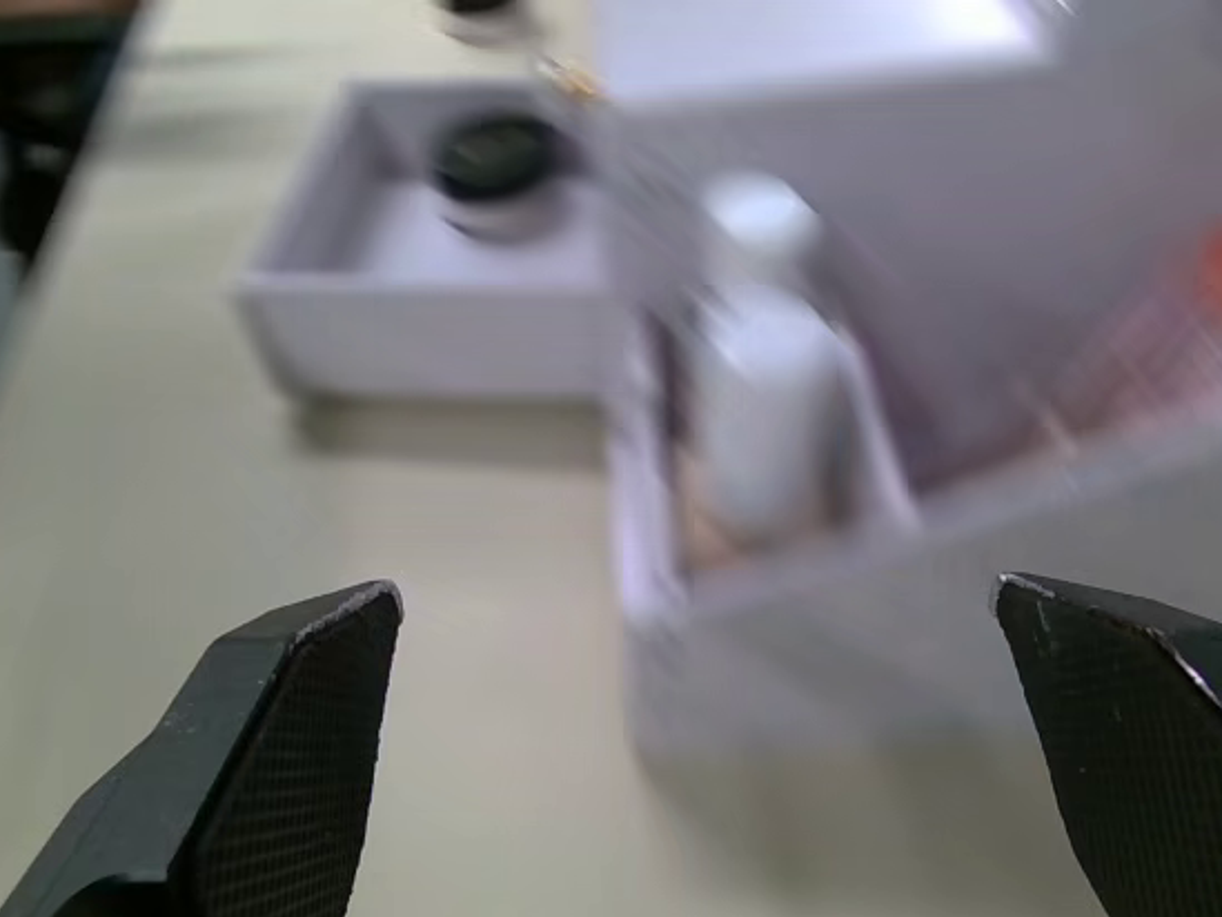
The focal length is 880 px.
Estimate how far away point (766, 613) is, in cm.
18.2
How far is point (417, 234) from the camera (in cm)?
38.7
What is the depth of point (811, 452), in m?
0.170
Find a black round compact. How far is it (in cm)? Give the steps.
Position in the image: (497, 161)
Endpoints: (495, 114), (495, 239)
Size in the image = 239 - 114 = 125 px
True size ≈ 5.5 cm
Distance = focal length · true size / size in the image = 880 · 5.5 / 125 = 38.7 cm
